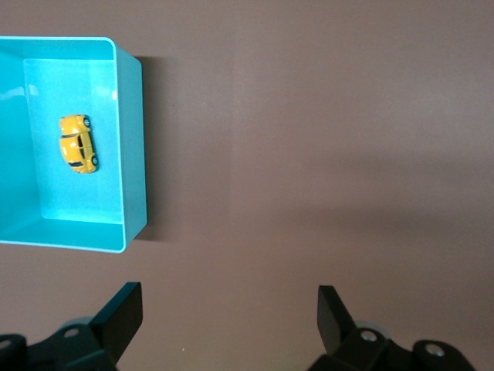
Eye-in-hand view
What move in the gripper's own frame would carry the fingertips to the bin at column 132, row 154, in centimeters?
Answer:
18.4 cm left, 8.9 cm up and 33.7 cm forward
